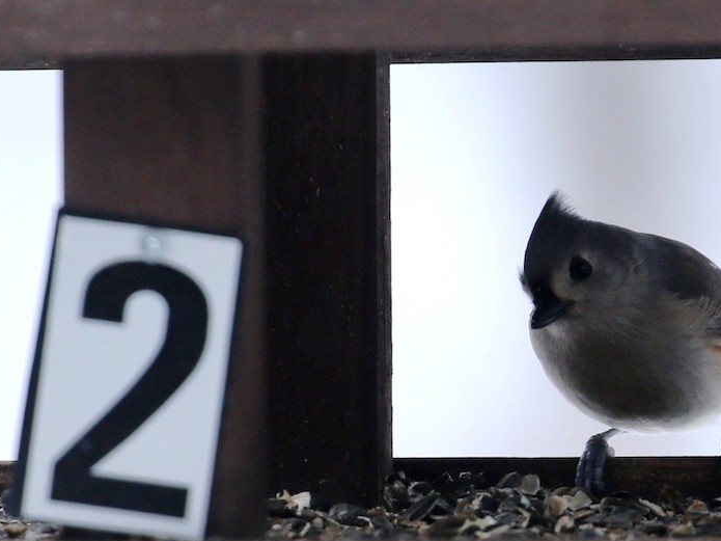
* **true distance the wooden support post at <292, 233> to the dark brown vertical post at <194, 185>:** 18.7 cm.
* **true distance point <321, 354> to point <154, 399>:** 19.6 cm.
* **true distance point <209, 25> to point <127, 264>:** 6.8 cm.
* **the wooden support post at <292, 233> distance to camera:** 82.1 cm.
